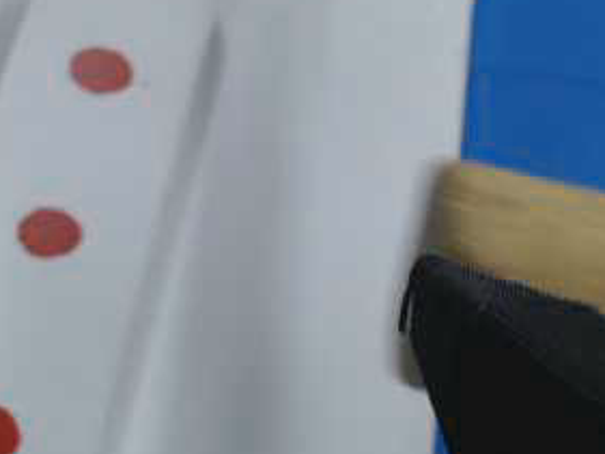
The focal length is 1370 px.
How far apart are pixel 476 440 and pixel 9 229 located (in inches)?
9.40

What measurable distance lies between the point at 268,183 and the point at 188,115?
0.103 ft

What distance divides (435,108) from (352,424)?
118mm

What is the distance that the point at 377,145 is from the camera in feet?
1.389

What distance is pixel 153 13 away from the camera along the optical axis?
0.417 m

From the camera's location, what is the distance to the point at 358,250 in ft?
1.306

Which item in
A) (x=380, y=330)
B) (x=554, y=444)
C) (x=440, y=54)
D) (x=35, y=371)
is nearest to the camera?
(x=554, y=444)

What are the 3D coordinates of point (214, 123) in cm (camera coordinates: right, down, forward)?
(-2.7, -3.2, 41.8)

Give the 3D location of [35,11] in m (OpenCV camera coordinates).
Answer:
(-0.081, -0.065, 0.410)

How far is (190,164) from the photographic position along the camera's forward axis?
0.404m

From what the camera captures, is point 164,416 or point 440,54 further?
point 440,54

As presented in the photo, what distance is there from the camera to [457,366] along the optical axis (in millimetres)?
149

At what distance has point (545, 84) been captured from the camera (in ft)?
1.499

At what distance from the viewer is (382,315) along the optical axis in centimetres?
38.6

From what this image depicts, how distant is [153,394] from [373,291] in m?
0.071

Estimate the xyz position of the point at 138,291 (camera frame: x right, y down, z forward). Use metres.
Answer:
(-0.043, 0.017, 0.358)

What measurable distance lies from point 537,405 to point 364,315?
26.2cm

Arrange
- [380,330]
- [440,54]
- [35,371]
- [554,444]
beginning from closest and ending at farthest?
[554,444] < [35,371] < [380,330] < [440,54]

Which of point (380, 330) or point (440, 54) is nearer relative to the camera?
point (380, 330)

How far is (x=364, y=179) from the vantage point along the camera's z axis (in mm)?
414

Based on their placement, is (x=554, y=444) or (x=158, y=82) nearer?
(x=554, y=444)

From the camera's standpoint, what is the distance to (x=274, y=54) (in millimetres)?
439
